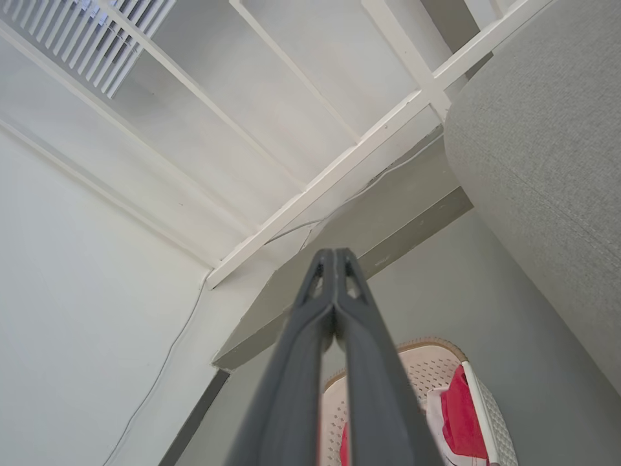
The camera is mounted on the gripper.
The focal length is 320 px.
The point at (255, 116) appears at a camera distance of 101 centimetres.
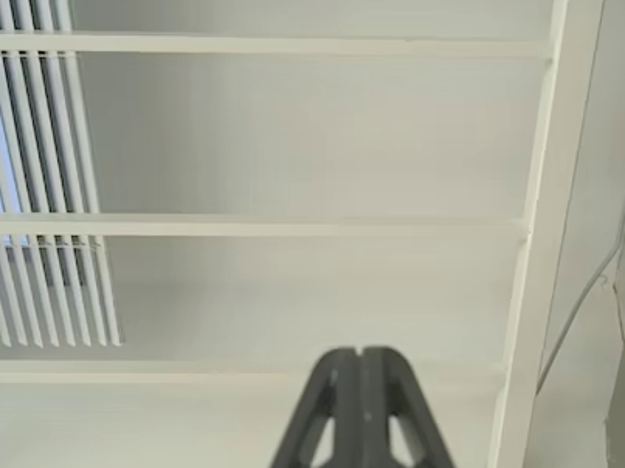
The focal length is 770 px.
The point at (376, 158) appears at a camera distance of 109 centimetres.
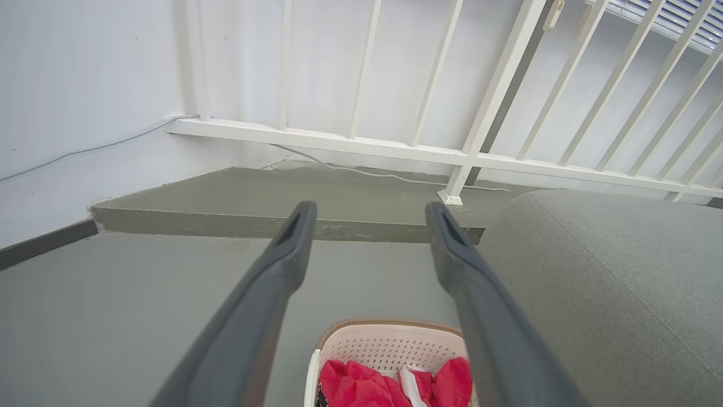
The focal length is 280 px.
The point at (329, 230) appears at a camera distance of 78 centimetres.
